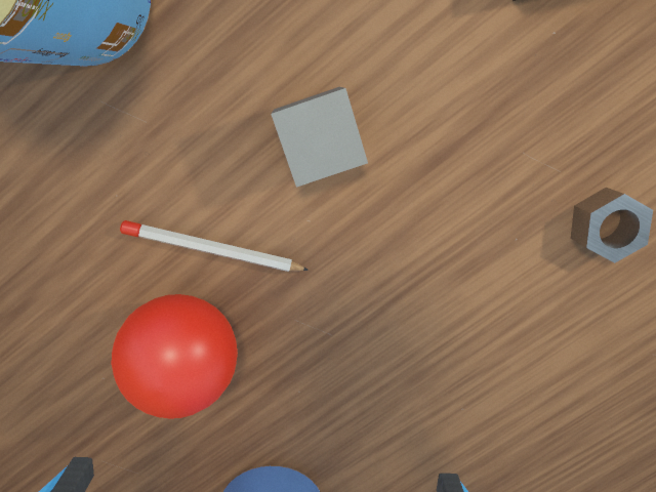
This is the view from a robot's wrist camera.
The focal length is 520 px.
Which one is farther, camera-wise: the pencil at [209, 246] or the block at [319, 135]?
A) the block B) the pencil
B
The ball at [174, 356] is how far from the camera?
A) 9.2 inches B) 28.6 inches C) 5.2 inches D) 16.2 inches
A
Tell me if pixel [291, 69] is farther away than pixel [85, 18].
A) Yes B) No
A
does the camera sit more than 5 inches from the nut at [625, 231]
A) Yes B) No
A
Checking: how far is pixel [72, 111] from my camera right now?
A) 18.6 inches B) 34.9 inches C) 9.9 inches
C
Work out how far pixel [97, 108] is from the camera's viewpoint.
A) 5.3 inches B) 18.5 inches C) 2.9 inches D) 9.9 inches
D
How much extra distance from the camera does pixel [536, 299] have compared with pixel [175, 101]?
A) 1.8 inches B) 0.9 inches C) 0.2 inches D) 0.5 inches
A
In the actual world, the nut at [625, 231] is how far from the ball at [174, 356]?
A) 9.4 inches B) 40.8 inches C) 19.6 inches
A
